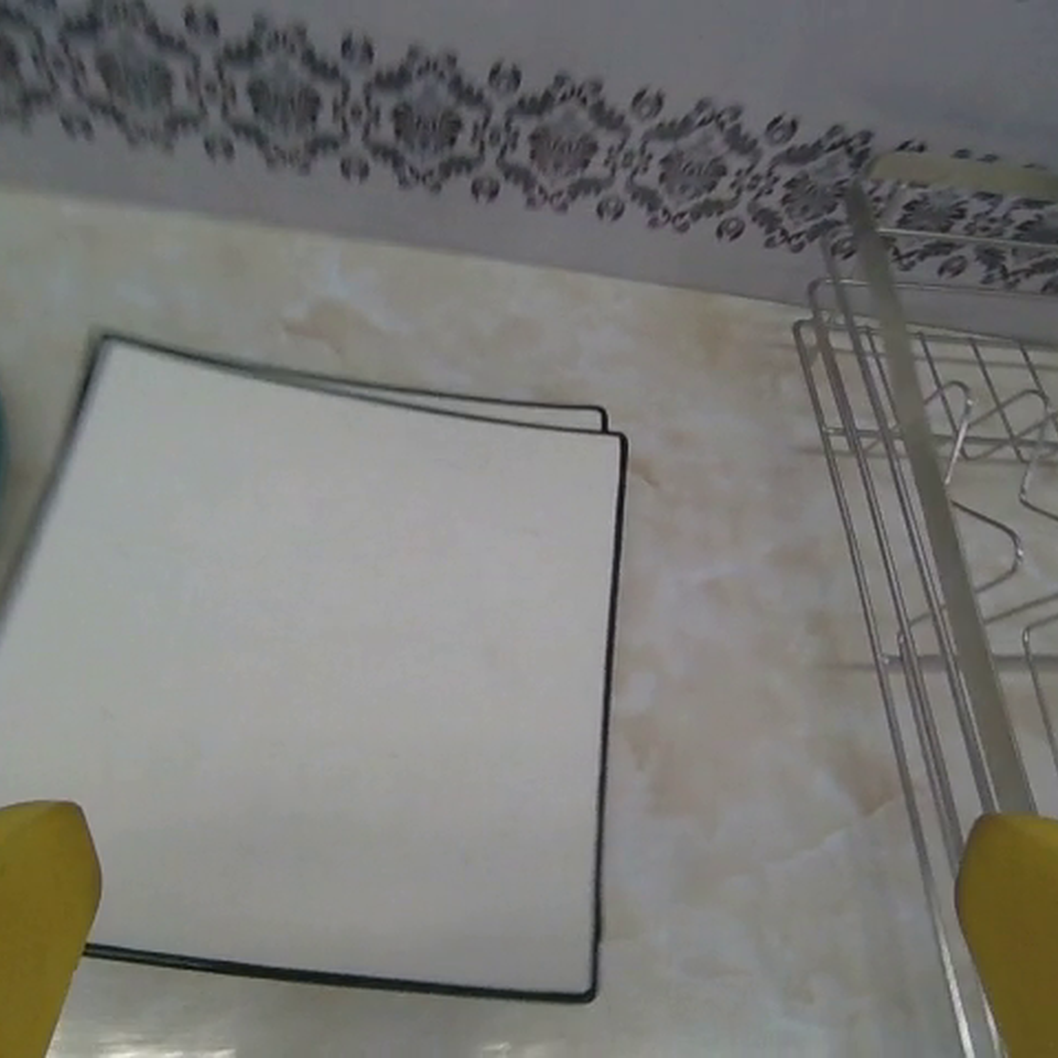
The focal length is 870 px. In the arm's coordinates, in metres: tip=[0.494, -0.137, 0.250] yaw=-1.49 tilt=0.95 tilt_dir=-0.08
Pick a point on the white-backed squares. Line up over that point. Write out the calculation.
White-backed squares: at (340, 664)
Where the gripper would land: (386, 938)
Offset right in the picture ≈ -0.024 m
Offset up in the picture ≈ 0.093 m
Picture right, in the arm's axes = (cos(yaw), sin(yaw)) = (cos(-1.49), sin(-1.49)) = (0.081, -0.997)
Picture up, in the arm's axes = (-sin(yaw), cos(yaw)) = (0.997, 0.081)
Move = offset right * picture right + offset up * picture up = -0.024 * (0.081, -0.997) + 0.093 * (0.997, 0.081) = (0.091, 0.031) m
New position = tip + move = (0.494, -0.137) + (0.091, 0.031) = (0.585, -0.106) m
Distance to move = sqrt(0.091^2 + 0.031^2) = 0.096 m
Lined up to begin with (within 0.02 m)? 0.096 >= 0.02, so no
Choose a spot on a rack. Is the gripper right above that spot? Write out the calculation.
Rack: at (1021, 554)
Where the gripper would land: (386, 938)
Offset right in the picture ≈ 0.294 m
Offset up in the picture ≈ 0.174 m
Picture right, in the arm's axes = (cos(yaw), sin(yaw)) = (cos(-1.49), sin(-1.49)) = (0.081, -0.997)
Picture up, in the arm's axes = (-sin(yaw), cos(yaw)) = (0.997, 0.081)
Move = offset right * picture right + offset up * picture up = 0.294 * (0.081, -0.997) + 0.174 * (0.997, 0.081) = (0.197, -0.279) m
New position = tip + move = (0.494, -0.137) + (0.197, -0.279) = (0.691, -0.416) m
Distance to move = sqrt(0.197^2 + (-0.279)^2) = 0.342 m
Lined up (within 0.02 m)? 0.342 >= 0.02, so no
